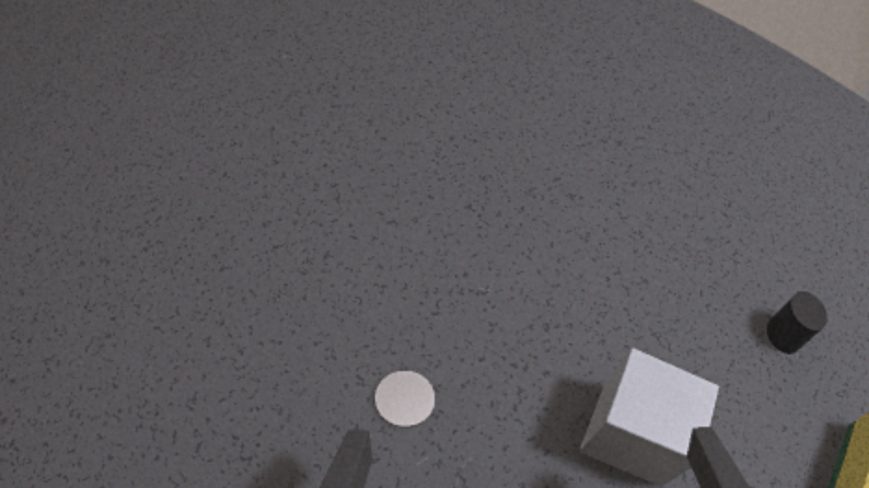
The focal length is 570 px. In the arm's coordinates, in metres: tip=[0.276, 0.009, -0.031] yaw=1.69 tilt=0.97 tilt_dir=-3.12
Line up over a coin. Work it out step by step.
Coin: at (405, 399)
Where the gripper would land if lowered vertically: (506, 485)
Offset right in the picture ≈ -0.040 m
Offset up in the picture ≈ 0.032 m
Picture right, in the arm's axes = (cos(yaw), sin(yaw)) = (cos(1.69), sin(1.69)) = (-0.119, 0.993)
Picture up, in the arm's axes = (-sin(yaw), cos(yaw)) = (-0.993, -0.119)
Move = offset right × picture right + offset up × picture up = -0.040 × (-0.119, 0.993) + 0.032 × (-0.993, -0.119) = (-0.027, -0.044) m
Target = tip + move = (0.276, 0.009) + (-0.027, -0.044) = (0.249, -0.035) m
Distance to move = √((-0.027)² + (-0.044)²) = 0.052 m
Lined up before the move (within 0.02 m)? 0.052 ≥ 0.02, so no
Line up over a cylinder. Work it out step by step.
Cylinder: at (797, 321)
Where the gripper would land if lowered vertically: (506, 485)
Offset right in the picture ≈ 0.136 m
Offset up in the picture ≈ 0.068 m
Picture right, in the arm's axes = (cos(yaw), sin(yaw)) = (cos(1.69), sin(1.69)) = (-0.119, 0.993)
Picture up, in the arm's axes = (-sin(yaw), cos(yaw)) = (-0.993, -0.119)
Move = offset right × picture right + offset up × picture up = 0.136 × (-0.119, 0.993) + 0.068 × (-0.993, -0.119) = (-0.084, 0.127) m
Target = tip + move = (0.276, 0.009) + (-0.084, 0.127) = (0.192, 0.136) m
Distance to move = √((-0.084)² + 0.127²) = 0.152 m
Lined up before the move (within 0.02 m)? 0.152 ≥ 0.02, so no
